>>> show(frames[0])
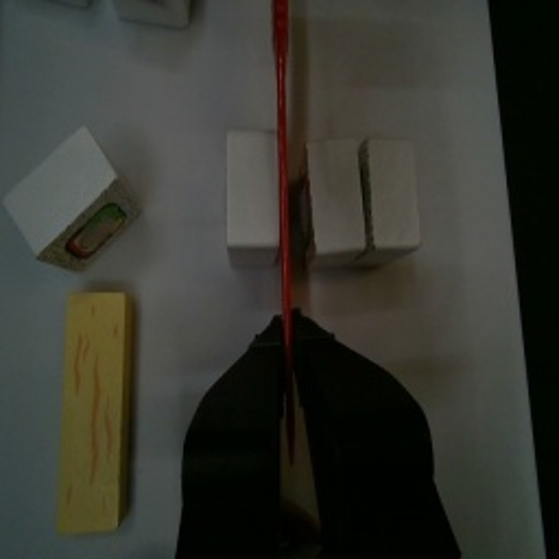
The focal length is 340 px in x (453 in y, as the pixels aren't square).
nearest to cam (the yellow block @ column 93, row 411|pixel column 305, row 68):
The yellow block @ column 93, row 411
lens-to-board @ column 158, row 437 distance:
16 cm
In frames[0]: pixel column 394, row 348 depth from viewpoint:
17 cm
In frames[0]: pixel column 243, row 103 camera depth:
17 cm
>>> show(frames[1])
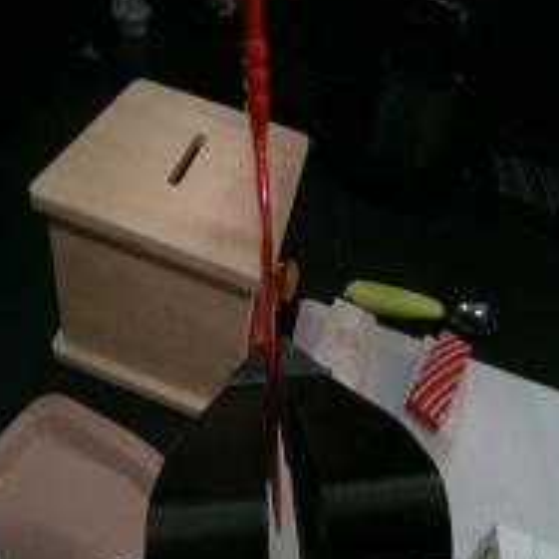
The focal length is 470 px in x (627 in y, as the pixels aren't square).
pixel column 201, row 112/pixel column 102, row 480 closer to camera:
Pixel column 102, row 480
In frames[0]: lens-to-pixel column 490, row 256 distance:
18 cm
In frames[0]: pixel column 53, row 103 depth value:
16 cm
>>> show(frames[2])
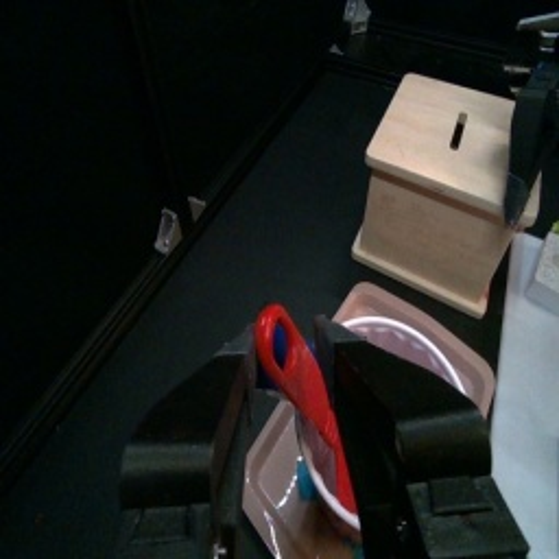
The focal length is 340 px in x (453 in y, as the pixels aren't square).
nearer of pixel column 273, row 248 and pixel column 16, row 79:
Pixel column 16, row 79
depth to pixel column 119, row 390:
33 cm
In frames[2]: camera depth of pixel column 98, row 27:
27 cm
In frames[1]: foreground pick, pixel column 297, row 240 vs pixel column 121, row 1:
Pixel column 297, row 240
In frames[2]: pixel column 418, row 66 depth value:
63 cm
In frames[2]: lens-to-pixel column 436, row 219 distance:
33 cm
